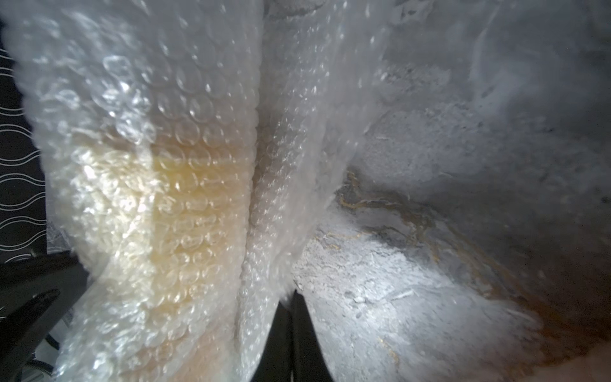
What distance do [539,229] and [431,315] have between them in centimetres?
6.1

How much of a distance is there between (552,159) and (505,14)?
59 mm

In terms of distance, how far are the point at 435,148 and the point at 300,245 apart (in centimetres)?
9.3

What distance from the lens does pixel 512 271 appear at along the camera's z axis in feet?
0.319

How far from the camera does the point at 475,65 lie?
0.095m

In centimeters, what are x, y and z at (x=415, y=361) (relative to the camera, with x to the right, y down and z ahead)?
(6.6, 9.1, 12.0)

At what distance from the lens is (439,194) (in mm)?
106

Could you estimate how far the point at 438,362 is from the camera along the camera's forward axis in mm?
115

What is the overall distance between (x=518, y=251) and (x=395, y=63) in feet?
0.326

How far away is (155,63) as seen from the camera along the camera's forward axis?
6.2 centimetres

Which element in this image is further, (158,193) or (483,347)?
(483,347)

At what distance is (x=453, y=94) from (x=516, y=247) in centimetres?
7.0

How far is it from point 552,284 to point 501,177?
0.155 ft

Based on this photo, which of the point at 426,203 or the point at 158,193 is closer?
the point at 158,193

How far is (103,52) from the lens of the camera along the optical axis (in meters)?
0.058

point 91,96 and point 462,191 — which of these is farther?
point 462,191

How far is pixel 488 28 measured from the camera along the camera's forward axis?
92 millimetres

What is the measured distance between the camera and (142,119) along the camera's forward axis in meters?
0.066

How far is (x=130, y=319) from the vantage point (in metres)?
0.093

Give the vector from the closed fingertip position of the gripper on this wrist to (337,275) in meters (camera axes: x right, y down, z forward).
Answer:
(0.024, 0.000, 0.040)

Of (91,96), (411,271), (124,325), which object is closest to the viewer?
(91,96)

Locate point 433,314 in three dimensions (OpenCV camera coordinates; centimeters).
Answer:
(7.2, 6.2, 11.3)

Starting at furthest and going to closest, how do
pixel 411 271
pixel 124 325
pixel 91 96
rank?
1. pixel 411 271
2. pixel 124 325
3. pixel 91 96

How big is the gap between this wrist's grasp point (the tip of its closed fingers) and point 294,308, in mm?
15

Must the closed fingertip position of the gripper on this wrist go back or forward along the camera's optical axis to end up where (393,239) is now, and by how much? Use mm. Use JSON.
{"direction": "forward", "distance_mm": 23}

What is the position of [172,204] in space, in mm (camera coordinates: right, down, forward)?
(-48, 6, 80)

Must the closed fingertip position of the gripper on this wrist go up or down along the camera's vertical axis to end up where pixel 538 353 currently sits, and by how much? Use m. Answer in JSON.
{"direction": "down", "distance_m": 0.019}
